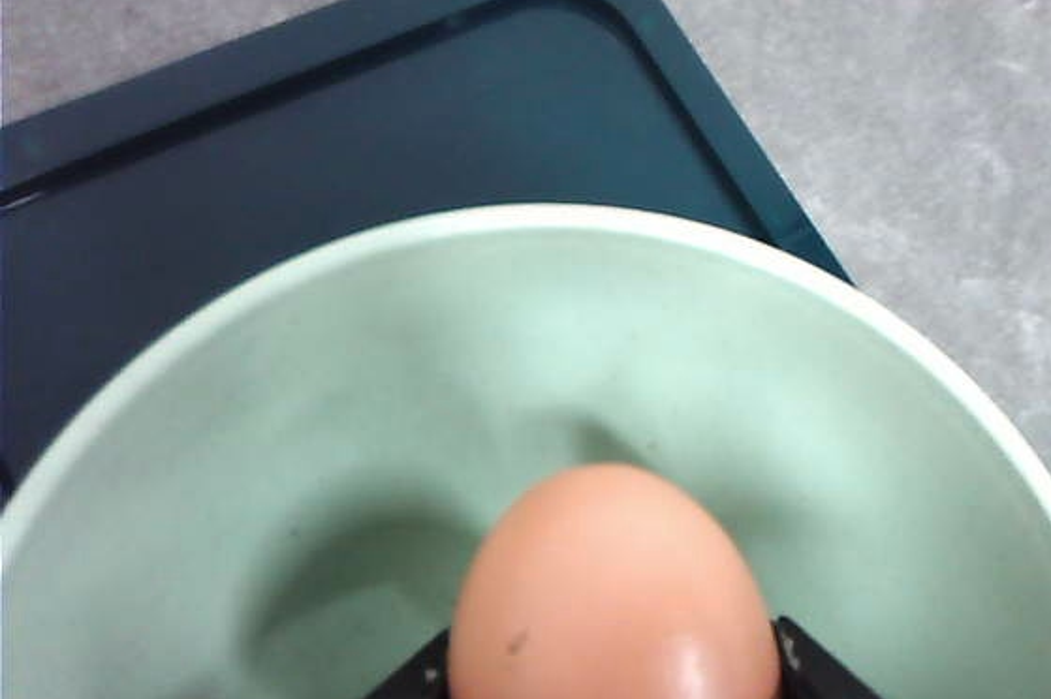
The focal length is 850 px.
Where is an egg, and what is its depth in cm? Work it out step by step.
Pixel: (615, 671)
Opposite edges: (448, 680), (779, 680)
Size in the image = 779 − 448 = 331 px
Actual size ≈ 4.1 cm
Distance from the camera = focal length × actual size ÷ size in the image = 850 × 4.1 ÷ 331 = 10.5 cm
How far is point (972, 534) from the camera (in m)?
0.12
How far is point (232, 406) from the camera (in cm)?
10.9
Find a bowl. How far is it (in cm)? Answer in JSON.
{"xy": [256, 519], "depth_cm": 11.9}
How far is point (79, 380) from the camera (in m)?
0.15
